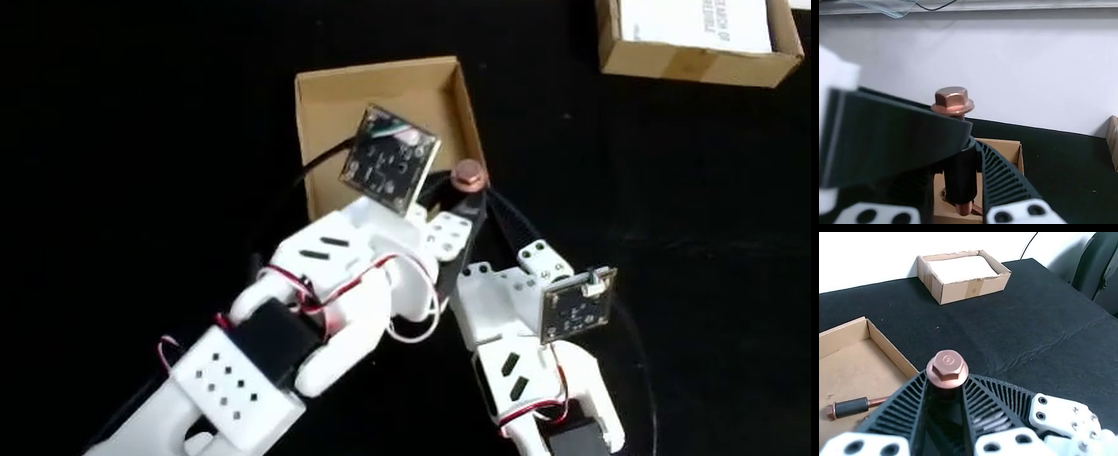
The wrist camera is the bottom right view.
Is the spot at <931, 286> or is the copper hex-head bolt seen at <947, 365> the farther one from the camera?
spot at <931, 286>
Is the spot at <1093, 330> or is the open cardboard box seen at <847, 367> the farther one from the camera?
spot at <1093, 330>
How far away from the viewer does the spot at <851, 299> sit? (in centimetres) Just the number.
39.2
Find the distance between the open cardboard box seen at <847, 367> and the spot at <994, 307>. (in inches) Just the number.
11.4
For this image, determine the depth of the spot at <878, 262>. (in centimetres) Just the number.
45.2
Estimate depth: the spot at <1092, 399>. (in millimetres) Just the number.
331
